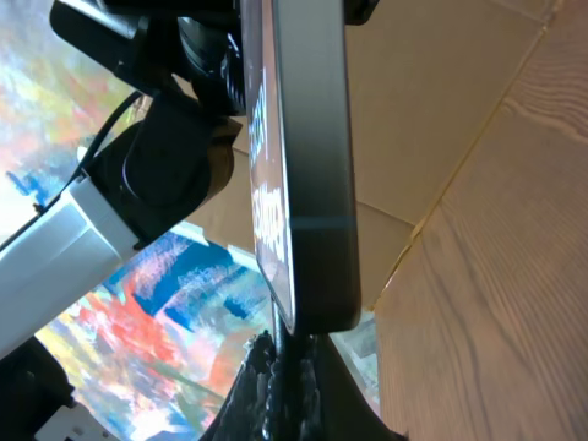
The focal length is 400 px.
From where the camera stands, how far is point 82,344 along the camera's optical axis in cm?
108.5

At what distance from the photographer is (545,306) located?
36.1 cm

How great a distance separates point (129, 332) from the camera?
1033 mm

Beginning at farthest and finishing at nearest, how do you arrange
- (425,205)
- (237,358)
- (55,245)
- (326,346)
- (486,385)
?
(237,358), (425,205), (486,385), (55,245), (326,346)

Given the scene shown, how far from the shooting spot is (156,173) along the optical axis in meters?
0.207

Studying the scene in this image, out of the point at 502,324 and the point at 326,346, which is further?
the point at 502,324

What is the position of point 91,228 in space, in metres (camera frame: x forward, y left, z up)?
(0.223, 0.116, -0.005)

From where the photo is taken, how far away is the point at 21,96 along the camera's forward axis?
81.2 centimetres

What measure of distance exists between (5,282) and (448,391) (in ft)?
1.438

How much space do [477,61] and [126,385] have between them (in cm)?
115.5

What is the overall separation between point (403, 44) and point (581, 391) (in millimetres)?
545

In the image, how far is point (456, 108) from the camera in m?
0.675

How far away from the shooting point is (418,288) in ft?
2.164

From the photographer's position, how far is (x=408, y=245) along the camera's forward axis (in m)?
0.794

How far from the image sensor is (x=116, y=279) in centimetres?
97.6

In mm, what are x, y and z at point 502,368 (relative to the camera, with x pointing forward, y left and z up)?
(381, -198, -140)

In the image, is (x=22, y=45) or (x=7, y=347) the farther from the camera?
(x=22, y=45)

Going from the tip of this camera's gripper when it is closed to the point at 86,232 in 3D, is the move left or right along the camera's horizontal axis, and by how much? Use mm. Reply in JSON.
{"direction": "left", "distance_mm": 116}

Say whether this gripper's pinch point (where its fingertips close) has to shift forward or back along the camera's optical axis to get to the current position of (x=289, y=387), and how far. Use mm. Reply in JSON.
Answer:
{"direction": "back", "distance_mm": 17}

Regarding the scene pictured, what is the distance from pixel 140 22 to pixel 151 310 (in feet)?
2.947

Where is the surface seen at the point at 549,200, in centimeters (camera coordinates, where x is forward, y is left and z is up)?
(42.2, -26.7, 2.1)

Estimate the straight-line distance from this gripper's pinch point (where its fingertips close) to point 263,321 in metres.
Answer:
0.872

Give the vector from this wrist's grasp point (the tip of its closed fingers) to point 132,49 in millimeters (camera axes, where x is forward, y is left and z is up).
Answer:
(115, 84, 126)

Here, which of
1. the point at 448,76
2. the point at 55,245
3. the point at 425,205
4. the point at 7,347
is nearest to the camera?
the point at 55,245

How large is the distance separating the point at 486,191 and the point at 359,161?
0.787 feet

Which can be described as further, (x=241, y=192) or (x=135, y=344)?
(x=135, y=344)

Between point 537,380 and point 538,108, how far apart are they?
0.361m
